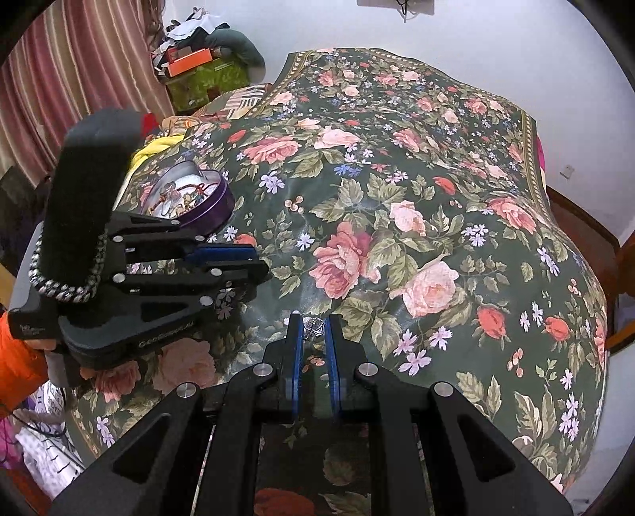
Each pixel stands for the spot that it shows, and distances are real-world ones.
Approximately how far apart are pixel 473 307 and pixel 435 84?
651 mm

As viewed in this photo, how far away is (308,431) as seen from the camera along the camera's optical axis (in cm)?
9.5

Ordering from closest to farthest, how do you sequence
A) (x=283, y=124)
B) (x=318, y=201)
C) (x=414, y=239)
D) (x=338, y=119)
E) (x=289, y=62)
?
(x=414, y=239) < (x=318, y=201) < (x=283, y=124) < (x=338, y=119) < (x=289, y=62)

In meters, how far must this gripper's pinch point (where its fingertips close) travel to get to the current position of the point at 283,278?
0.065

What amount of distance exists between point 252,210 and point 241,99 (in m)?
0.999

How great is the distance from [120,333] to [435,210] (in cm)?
23.1

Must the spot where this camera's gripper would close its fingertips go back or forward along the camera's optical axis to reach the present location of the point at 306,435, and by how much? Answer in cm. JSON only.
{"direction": "back", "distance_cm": 3.5}

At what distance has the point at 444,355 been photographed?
96mm

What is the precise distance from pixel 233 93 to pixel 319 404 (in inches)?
50.18

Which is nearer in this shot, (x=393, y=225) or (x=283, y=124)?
(x=393, y=225)

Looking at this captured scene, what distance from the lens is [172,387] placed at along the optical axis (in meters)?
0.141

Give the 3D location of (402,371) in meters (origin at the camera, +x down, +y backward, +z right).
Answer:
(0.051, -0.101, 0.044)

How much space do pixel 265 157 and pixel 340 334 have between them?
0.675 ft

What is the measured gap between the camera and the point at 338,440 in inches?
3.35

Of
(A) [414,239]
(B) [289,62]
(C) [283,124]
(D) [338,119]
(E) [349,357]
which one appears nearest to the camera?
(E) [349,357]

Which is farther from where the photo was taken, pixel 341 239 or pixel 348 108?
pixel 348 108

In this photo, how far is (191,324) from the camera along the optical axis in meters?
0.116

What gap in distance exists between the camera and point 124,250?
4.72 inches

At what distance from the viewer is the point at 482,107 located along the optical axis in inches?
16.50

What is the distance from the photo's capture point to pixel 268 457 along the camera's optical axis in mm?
92

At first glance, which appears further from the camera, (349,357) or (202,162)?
(202,162)

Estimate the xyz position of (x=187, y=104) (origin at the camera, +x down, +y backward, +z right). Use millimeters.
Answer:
(-1108, -1297, -850)

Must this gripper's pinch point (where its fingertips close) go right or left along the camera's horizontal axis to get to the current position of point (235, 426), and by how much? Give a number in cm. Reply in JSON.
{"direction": "left", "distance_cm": 2.1}

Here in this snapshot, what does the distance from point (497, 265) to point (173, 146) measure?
0.490 meters

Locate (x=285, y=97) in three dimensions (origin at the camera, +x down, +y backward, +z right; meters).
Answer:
(-0.385, -0.478, -0.057)

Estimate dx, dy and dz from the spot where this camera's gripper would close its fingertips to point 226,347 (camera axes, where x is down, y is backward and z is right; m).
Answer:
(0.024, -0.029, -0.059)

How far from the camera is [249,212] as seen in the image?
21.8cm
